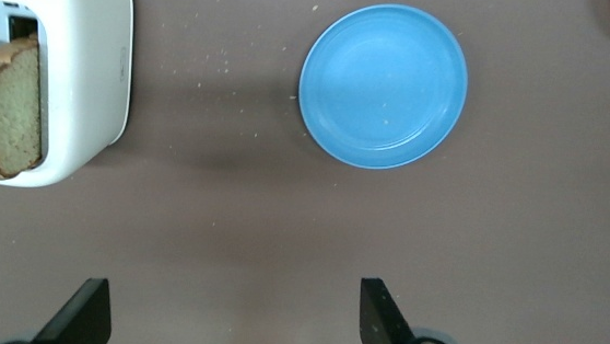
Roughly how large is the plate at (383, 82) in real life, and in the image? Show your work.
Physical span ~ 19.9 cm
Edges: (300, 86), (466, 86)
Apparent span = 466 - 300 = 166 px
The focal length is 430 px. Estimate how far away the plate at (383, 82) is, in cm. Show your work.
Depth = focal length * physical span / apparent span = 430 * 19.9 / 166 = 51.5 cm
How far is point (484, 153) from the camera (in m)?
0.55
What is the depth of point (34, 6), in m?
0.35
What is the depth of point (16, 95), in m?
0.34
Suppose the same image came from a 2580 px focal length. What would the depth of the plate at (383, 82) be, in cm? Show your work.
Depth = focal length * physical span / apparent span = 2580 * 19.9 / 166 = 309.3 cm
